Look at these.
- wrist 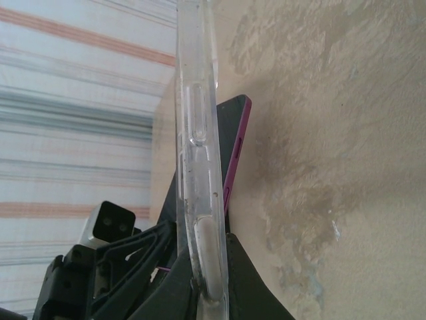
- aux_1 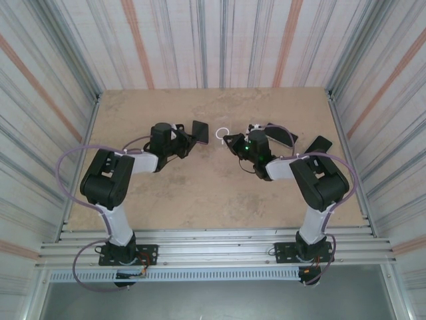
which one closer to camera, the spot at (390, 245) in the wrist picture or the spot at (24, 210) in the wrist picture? spot at (390, 245) in the wrist picture
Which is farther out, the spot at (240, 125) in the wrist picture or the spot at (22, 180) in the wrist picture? spot at (22, 180) in the wrist picture
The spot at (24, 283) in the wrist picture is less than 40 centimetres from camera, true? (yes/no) no
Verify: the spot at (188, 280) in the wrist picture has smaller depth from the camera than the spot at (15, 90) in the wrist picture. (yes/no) yes
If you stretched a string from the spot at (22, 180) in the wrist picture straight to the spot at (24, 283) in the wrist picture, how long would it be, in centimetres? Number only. 23.4
